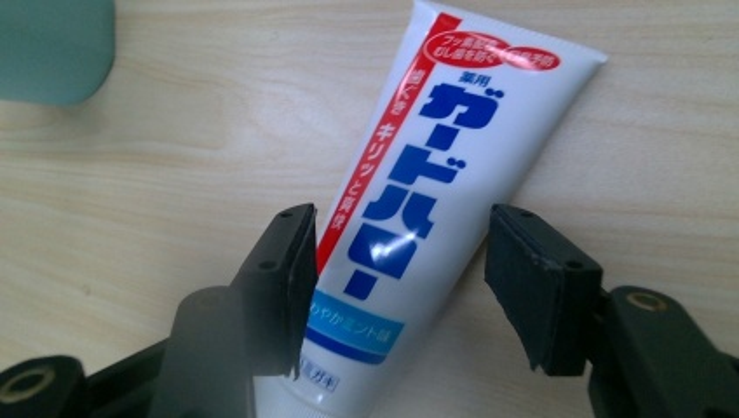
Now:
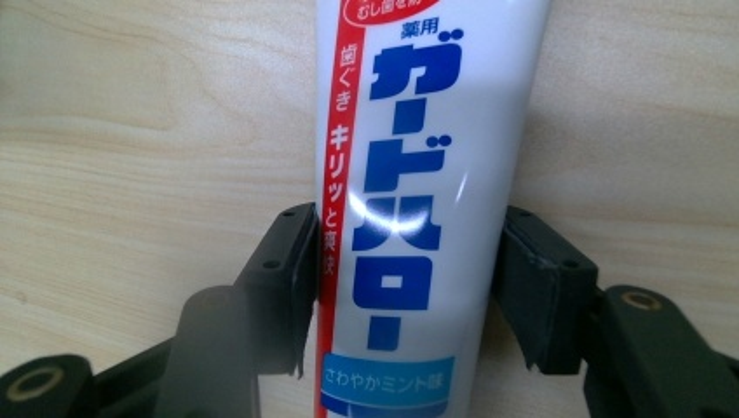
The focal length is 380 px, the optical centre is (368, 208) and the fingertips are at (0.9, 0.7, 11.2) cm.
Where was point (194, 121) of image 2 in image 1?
[239, 142]
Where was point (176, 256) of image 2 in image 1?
[213, 251]
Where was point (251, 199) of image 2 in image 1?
[277, 201]
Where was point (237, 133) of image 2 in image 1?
[272, 150]
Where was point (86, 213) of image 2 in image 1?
[147, 216]
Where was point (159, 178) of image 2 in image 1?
[207, 187]
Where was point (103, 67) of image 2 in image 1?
[178, 104]
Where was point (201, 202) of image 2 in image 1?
[237, 205]
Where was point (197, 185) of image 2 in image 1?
[236, 191]
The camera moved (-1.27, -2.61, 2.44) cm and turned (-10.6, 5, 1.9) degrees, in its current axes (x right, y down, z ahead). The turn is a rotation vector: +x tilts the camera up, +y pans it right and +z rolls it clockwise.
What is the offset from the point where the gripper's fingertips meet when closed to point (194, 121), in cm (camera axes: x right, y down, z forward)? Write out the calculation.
Match in image 1: (239, 142)
Lens distortion: small
With the camera's turn undone = (239, 142) rotated by (10.6, -5, -1.9) degrees = (189, 68)
Parallax in y = 68 - 121 = -53 px
Pixels from centre = 68 - 208 = -140 px
Depth = (focal length * move down - pixels from centre * move ahead) / parallax = (380 * (-2.61) - (-140) * 2.44) / (-53) = (-991.8 - (-341.6)) / (-53) = -650.2 / (-53) = 12.3 cm
Right of the camera = (x - centre x) * depth / focal length = (194 - 368) * 12.3 / 380 = -5.6 cm
Down from the camera = (y - centre y) * depth / focal length = (121 - 208) * 12.3 / 380 = -2.8 cm
From the fingertips = (right, down, depth) - fingertips = (-5.6, -2.8, 12.3) - (0.9, 0.7, 11.2) = (-6.5, -3.5, 1.1) cm
Between the fingers? no
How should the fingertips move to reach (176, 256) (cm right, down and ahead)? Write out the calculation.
Match in image 1: (213, 251)
Lens distortion: small
With the camera's turn undone = (213, 251) rotated by (10.6, -5, -1.9) degrees = (174, 187)
Parallax in y = 187 - 256 = -69 px
Pixels from centre = 187 - 208 = -21 px
Depth = (focal length * move down - pixels from centre * move ahead) / parallax = (380 * (-2.61) - (-21) * 2.44) / (-69) = (-991.8 - (-51.24)) / (-69) = -940.56 / (-69) = 13.6 cm
Right of the camera = (x - centre x) * depth / focal length = (176 - 368) * 13.6 / 380 = -6.9 cm
Down from the camera = (y - centre y) * depth / focal length = (256 - 208) * 13.6 / 380 = 1.7 cm
From the fingertips = (right, down, depth) - fingertips = (-6.9, 1.7, 13.6) - (0.9, 0.7, 11.2) = (-7.8, 1.0, 2.4) cm
Between the fingers? no
